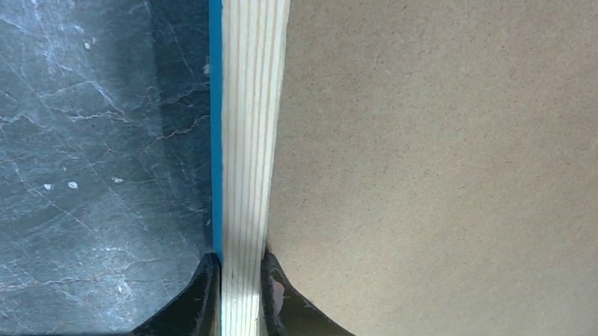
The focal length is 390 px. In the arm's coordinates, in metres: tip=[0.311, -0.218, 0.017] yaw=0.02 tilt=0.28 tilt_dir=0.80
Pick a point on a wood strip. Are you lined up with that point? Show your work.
Wood strip: at (254, 14)
Spot straight below the gripper: (239, 254)
Offset right in the image ~ 0.004 m
Offset up in the image ~ 0.087 m
Image right, in the arm's axes = (cos(yaw), sin(yaw)) = (cos(0.02), sin(0.02)) = (1.000, 0.020)
Image up, in the arm's axes = (-sin(yaw), cos(yaw)) = (-0.020, 1.000)
Move = offset right * image right + offset up * image up = 0.004 * (1.000, 0.020) + 0.087 * (-0.020, 1.000) = (0.002, 0.087) m
Target = tip + move = (0.311, -0.218) + (0.002, 0.087) = (0.313, -0.131) m
Distance to move = sqrt(0.002**2 + 0.087**2) = 0.087 m
Lined up (within 0.02 m)? 0.087 >= 0.02, so no
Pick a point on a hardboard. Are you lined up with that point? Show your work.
Hardboard: at (445, 236)
Spot straight below the gripper: (239, 254)
Offset right in the image ~ 0.089 m
Offset up in the image ~ -0.005 m (as if seen from straight overhead; perspective puts the point's pixel above the landing spot)
Image right, in the arm's axes = (cos(yaw), sin(yaw)) = (cos(0.02), sin(0.02)) = (1.000, 0.020)
Image up, in the arm's axes = (-sin(yaw), cos(yaw)) = (-0.020, 1.000)
Move = offset right * image right + offset up * image up = 0.089 * (1.000, 0.020) + (-0.005) * (-0.020, 1.000) = (0.089, -0.003) m
Target = tip + move = (0.311, -0.218) + (0.089, -0.003) = (0.400, -0.221) m
Distance to move = sqrt(0.089**2 + (-0.003)**2) = 0.089 m
Lined up (within 0.02 m)? 0.089 >= 0.02, so no
